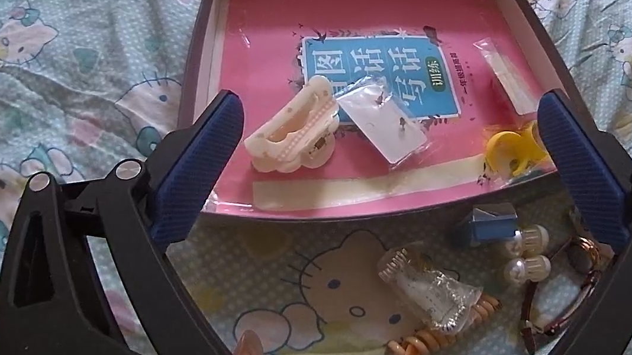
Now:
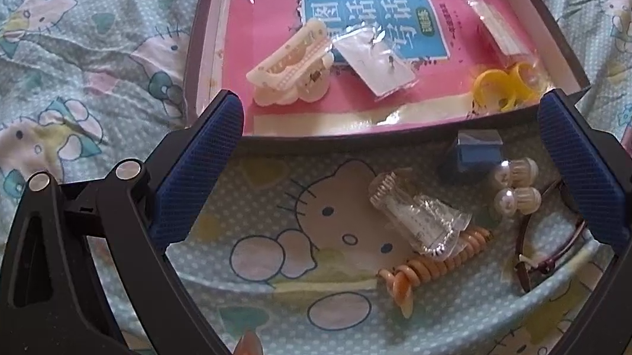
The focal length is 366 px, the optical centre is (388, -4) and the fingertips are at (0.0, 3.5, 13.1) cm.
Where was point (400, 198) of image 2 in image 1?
[410, 274]
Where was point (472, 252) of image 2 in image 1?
[480, 320]
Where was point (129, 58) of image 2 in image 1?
[114, 108]
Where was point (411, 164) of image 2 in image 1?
[421, 235]
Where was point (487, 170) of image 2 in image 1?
[499, 240]
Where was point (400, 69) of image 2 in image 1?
[411, 131]
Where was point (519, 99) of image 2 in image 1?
[532, 161]
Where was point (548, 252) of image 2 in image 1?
[553, 314]
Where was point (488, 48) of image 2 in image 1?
[501, 106]
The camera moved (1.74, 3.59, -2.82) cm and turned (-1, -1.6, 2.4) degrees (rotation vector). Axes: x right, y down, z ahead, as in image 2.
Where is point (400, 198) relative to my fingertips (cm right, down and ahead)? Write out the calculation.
Match in image 1: (410, 274)
Lens distortion: too large to triangulate
Estimated depth ≈ 19.7 cm
Right of the camera ≈ 0.7 cm
Down from the camera ≈ 12.2 cm
From the fingertips = (right, down, depth) - fingertips = (0.7, 12.2, 19.7) - (0.0, 3.5, 13.1) = (0.7, 8.7, 6.6) cm
Between the fingers? no
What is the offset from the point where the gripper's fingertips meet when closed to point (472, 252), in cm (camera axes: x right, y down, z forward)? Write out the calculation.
Match in image 1: (480, 320)
Lens distortion: too large to triangulate
Estimated depth ≈ 18.2 cm
Right of the camera ≈ 5.3 cm
Down from the camera ≈ 16.0 cm
From the fingertips = (right, down, depth) - fingertips = (5.3, 16.0, 18.2) - (0.0, 3.5, 13.1) = (5.3, 12.5, 5.1) cm
Between the fingers? no
